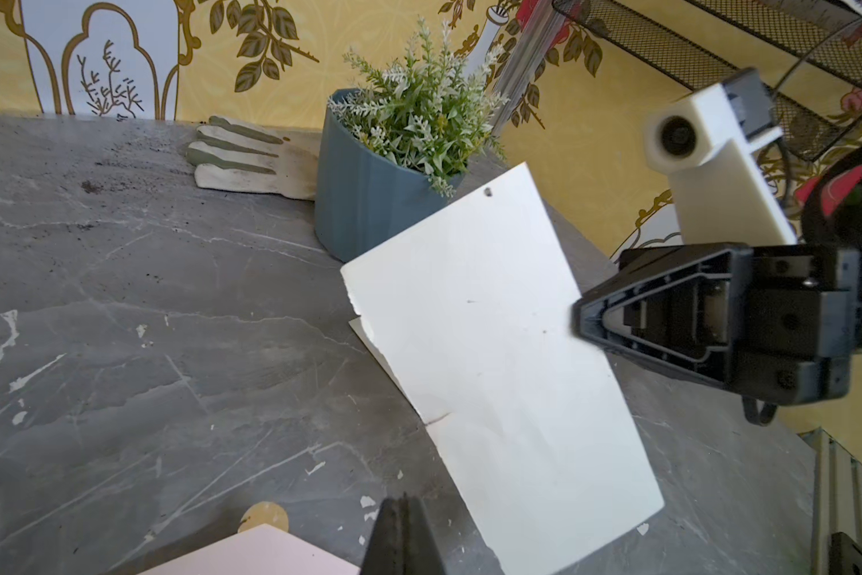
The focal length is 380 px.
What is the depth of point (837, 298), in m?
0.151
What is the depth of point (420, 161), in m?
0.308
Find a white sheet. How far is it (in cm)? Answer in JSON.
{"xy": [463, 293], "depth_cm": 17.6}
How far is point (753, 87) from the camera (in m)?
0.155
